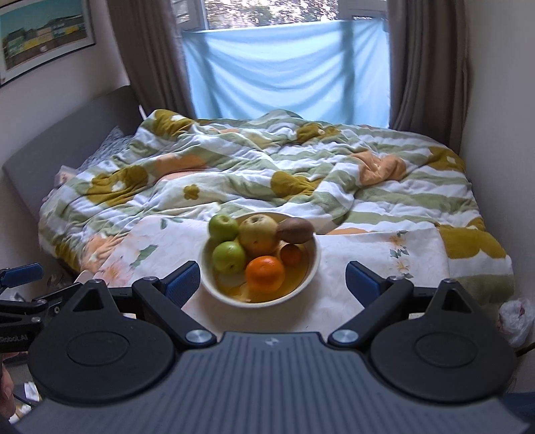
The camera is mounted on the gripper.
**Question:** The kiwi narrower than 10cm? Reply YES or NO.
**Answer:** YES

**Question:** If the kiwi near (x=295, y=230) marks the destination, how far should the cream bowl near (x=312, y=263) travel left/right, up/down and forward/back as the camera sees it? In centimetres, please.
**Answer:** left: 2.5cm; up: 4.9cm; forward: 0.9cm

